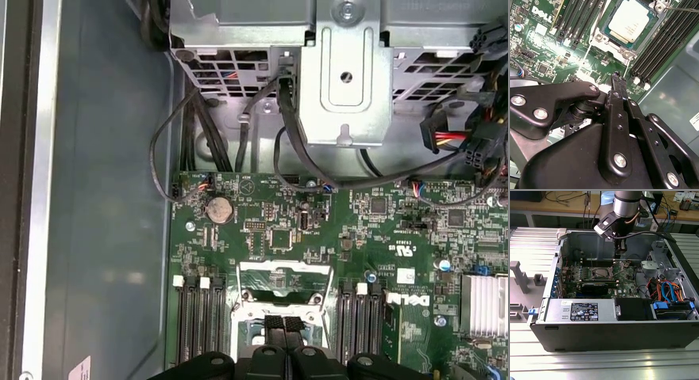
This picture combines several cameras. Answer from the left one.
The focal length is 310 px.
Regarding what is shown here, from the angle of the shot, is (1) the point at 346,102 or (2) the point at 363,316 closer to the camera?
(1) the point at 346,102

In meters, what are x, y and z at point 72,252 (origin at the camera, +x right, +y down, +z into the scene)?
(-0.076, 0.024, 0.130)

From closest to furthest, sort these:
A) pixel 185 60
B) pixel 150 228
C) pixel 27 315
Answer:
pixel 27 315 < pixel 185 60 < pixel 150 228

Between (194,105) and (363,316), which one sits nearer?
(363,316)

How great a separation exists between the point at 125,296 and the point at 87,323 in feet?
0.129

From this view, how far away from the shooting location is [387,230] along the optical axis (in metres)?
0.240

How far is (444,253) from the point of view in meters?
0.236

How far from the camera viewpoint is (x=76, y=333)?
138mm

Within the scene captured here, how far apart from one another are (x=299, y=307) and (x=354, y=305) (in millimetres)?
43

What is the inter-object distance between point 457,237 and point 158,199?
8.95 inches

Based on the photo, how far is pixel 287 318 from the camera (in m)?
0.147

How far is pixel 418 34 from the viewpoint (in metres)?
0.164

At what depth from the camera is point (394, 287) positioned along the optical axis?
0.239 metres

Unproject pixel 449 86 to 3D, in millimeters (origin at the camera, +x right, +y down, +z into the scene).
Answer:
(136, -75, 217)

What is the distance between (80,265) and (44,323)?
0.117ft

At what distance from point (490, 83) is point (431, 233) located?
11.7 centimetres

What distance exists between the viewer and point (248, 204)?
0.817 ft

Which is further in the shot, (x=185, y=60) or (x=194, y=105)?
(x=194, y=105)

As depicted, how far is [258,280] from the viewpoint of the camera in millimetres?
247

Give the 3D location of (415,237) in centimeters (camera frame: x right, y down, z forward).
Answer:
(12.4, 3.3, 23.9)

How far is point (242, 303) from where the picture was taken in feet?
0.788

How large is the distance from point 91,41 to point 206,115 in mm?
124

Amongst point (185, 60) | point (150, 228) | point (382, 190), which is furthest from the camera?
point (382, 190)
